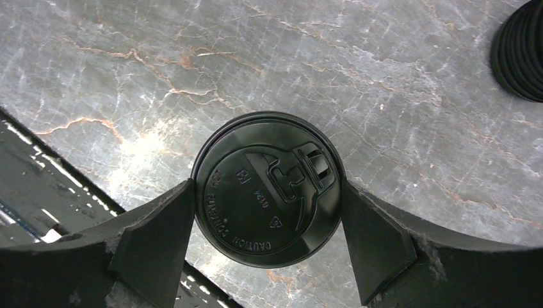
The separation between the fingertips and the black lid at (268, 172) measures 0.009 m.
